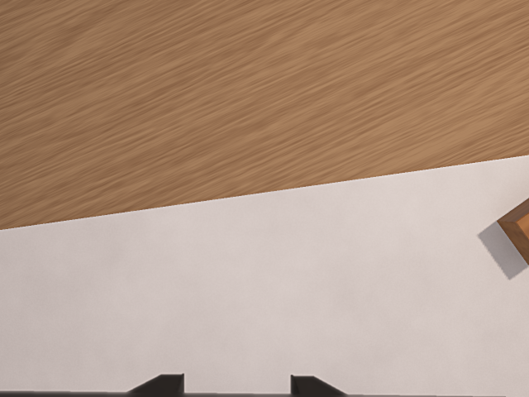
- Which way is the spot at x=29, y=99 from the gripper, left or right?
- Left.
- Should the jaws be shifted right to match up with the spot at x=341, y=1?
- Yes.
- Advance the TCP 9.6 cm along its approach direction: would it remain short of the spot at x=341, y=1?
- Yes.
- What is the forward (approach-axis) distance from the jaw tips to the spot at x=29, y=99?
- 12.9 cm.
